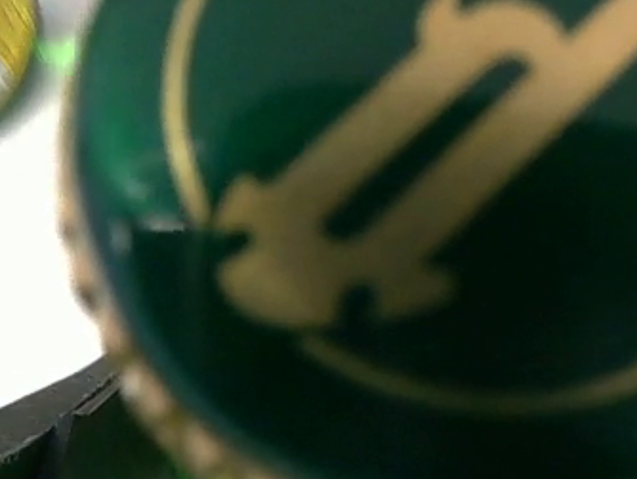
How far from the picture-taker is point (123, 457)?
104 mm

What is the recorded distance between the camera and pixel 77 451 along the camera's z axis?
3.56 inches

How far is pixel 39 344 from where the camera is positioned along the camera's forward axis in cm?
18.3

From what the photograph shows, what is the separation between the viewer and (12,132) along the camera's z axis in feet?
0.630

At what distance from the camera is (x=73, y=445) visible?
90 mm

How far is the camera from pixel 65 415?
0.097 m

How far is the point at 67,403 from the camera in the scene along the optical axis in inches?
3.99

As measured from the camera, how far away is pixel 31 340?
0.602 ft

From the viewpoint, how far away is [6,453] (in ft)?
0.277
